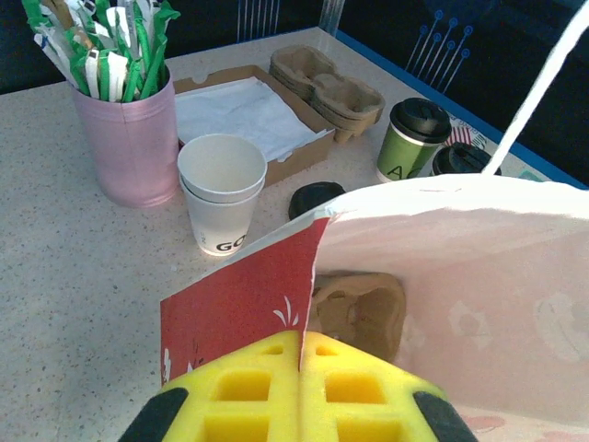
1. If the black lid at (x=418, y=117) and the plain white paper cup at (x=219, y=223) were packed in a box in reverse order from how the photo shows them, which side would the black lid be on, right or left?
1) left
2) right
1
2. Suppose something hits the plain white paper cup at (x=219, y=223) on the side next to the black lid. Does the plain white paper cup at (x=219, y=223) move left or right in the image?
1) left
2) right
1
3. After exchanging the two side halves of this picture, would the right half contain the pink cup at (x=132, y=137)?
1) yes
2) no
1
